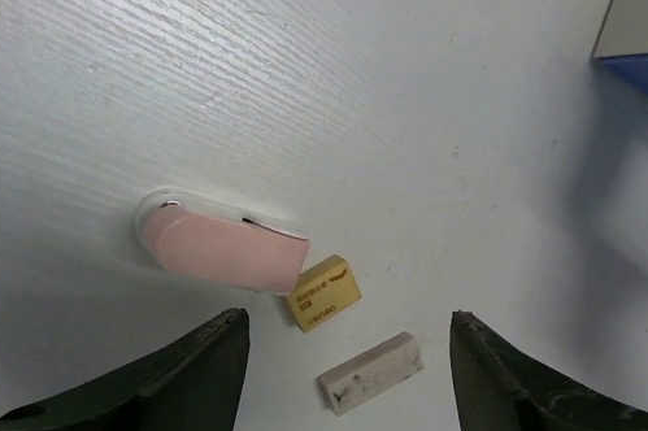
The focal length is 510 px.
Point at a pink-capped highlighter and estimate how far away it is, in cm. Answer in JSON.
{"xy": [198, 236], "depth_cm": 17.1}
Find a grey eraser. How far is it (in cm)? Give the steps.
Position in the image: (379, 369)
Edges: (326, 397), (418, 349)
Span in the image = √((418 - 326)² + (397 - 349)²) = 104 px
Physical span ≈ 5.5 cm
Distance from the camera = focal length · physical span / span in the image = 510 · 5.5 / 104 = 27.0 cm
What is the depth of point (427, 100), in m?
0.244
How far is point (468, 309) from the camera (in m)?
0.294
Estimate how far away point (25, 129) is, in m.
0.172
